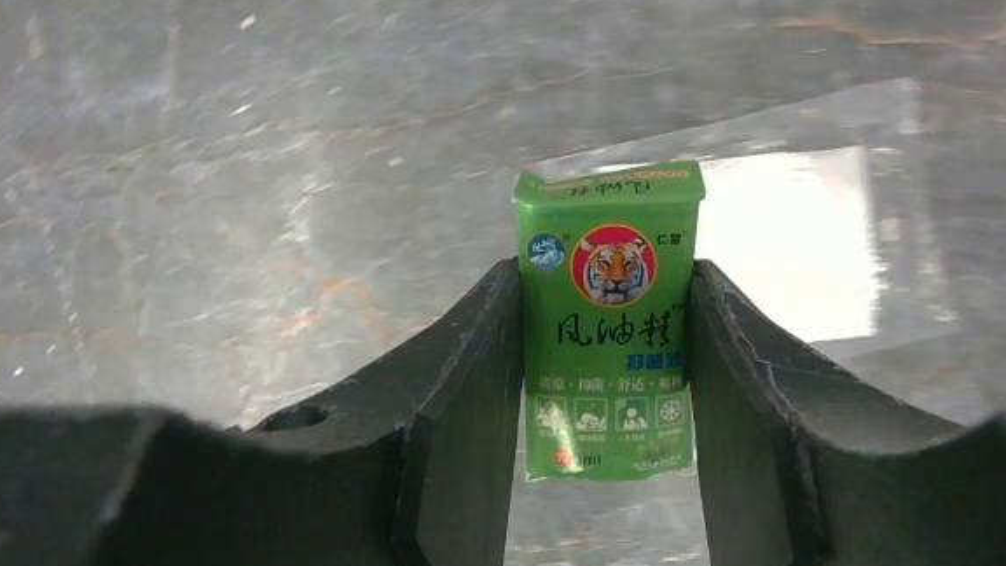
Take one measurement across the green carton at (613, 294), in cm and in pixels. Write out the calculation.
Physical span ≈ 5.9 cm
Opposite edges: (607, 174), (623, 479)
Span in pixels = √((623 - 607)² + (479 - 174)²) = 305 px
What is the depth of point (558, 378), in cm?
13.8
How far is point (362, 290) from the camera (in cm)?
24.3
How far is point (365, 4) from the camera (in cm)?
23.6
